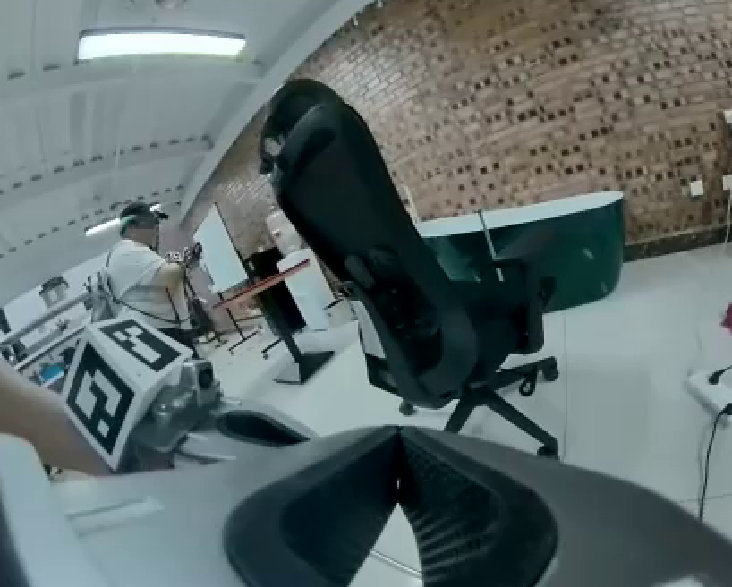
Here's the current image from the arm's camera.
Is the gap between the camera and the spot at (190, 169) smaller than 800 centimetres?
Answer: yep
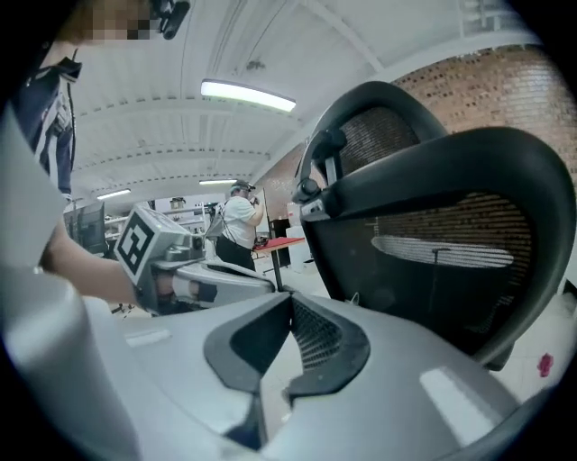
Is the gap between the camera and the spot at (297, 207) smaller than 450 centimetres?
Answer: yep
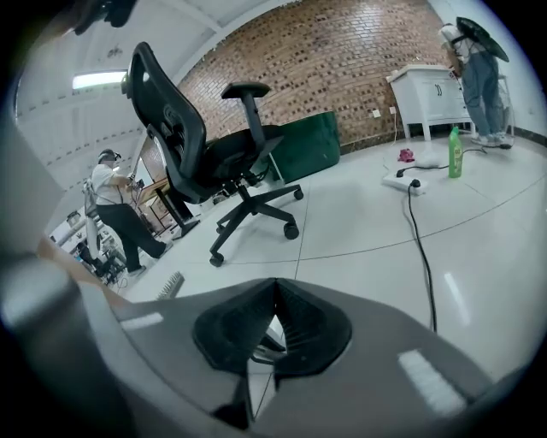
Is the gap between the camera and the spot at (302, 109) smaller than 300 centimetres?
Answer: yep
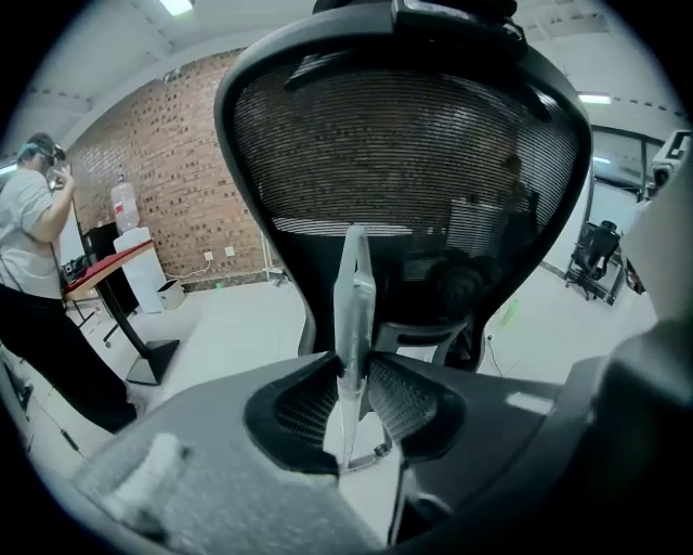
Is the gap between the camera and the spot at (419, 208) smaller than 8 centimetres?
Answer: nope
